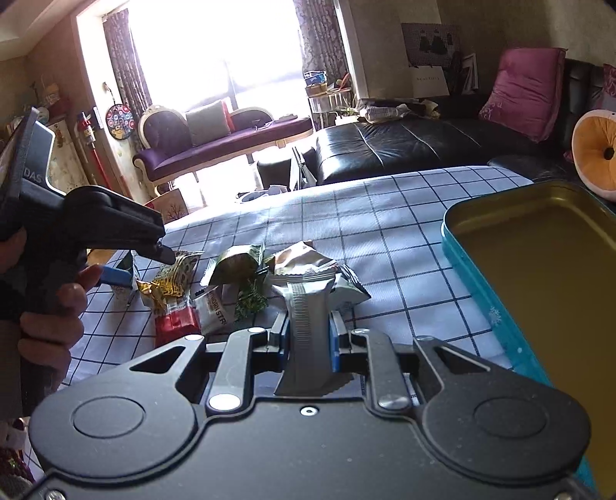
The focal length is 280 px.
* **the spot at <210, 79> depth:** 2.342 meters
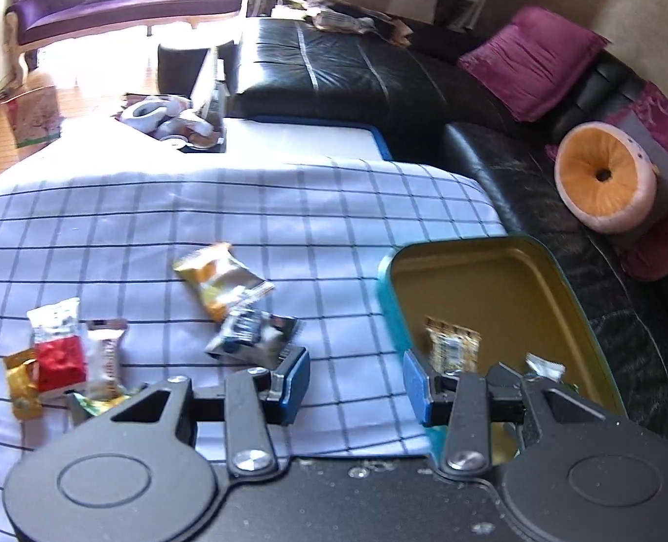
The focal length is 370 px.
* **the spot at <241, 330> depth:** 0.241 meters
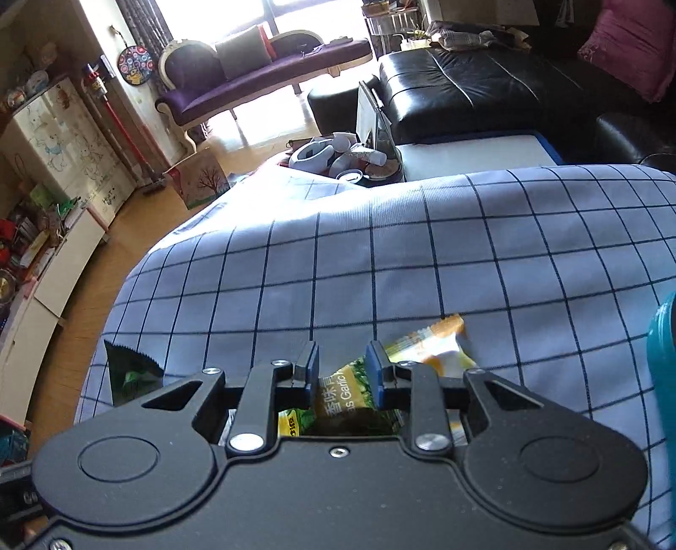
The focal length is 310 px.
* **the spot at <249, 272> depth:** 0.235 meters
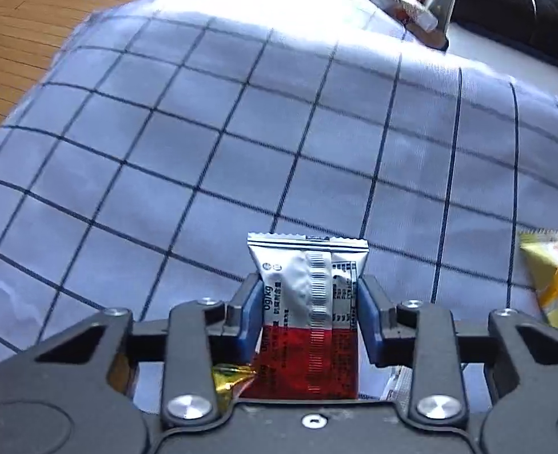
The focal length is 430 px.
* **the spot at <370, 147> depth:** 0.221 meters
